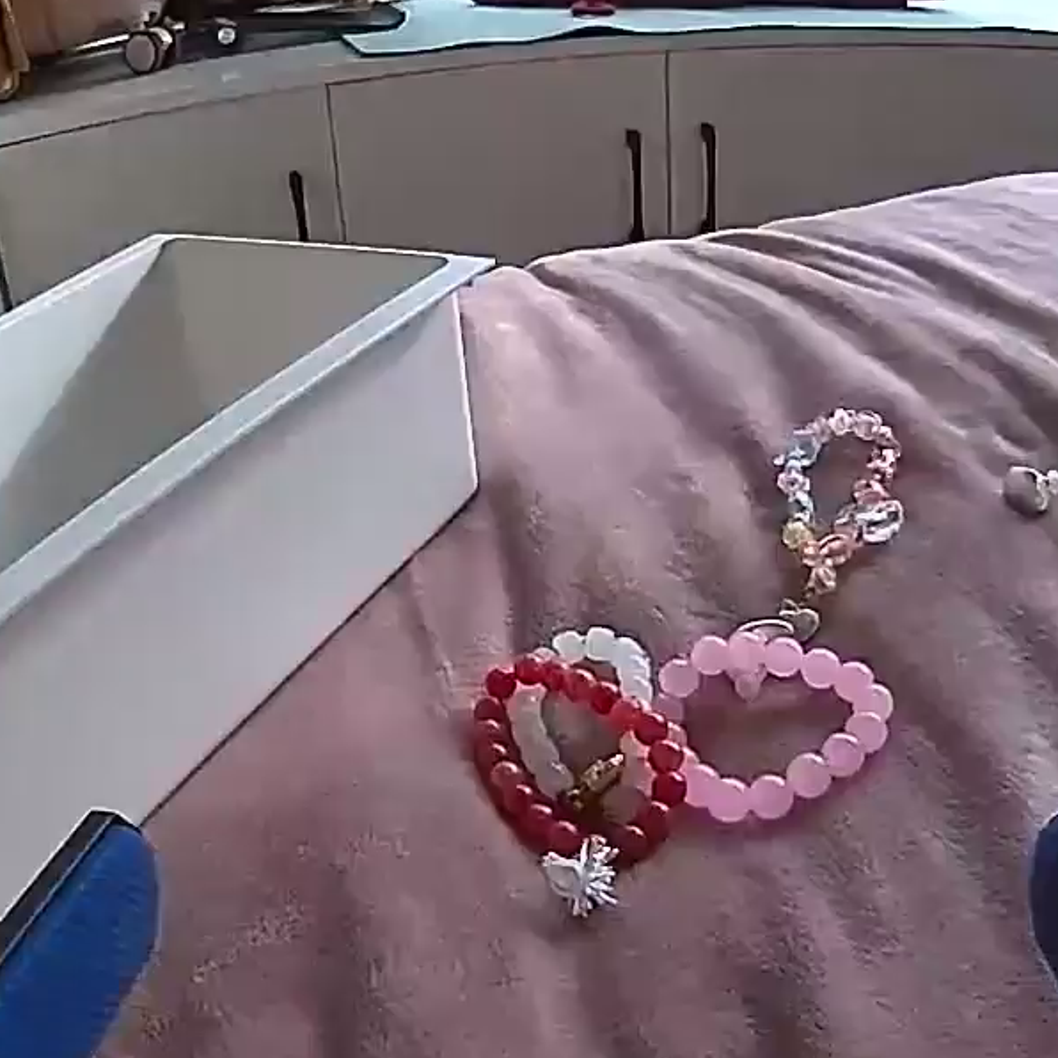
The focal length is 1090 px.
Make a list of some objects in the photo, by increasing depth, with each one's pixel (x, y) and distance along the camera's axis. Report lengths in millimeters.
red bead bracelet: [560, 836]; 284 mm
pink bead bracelet: [746, 657]; 333 mm
white bead bracelet: [627, 663]; 342 mm
multicolored crystal bracelet: [874, 515]; 388 mm

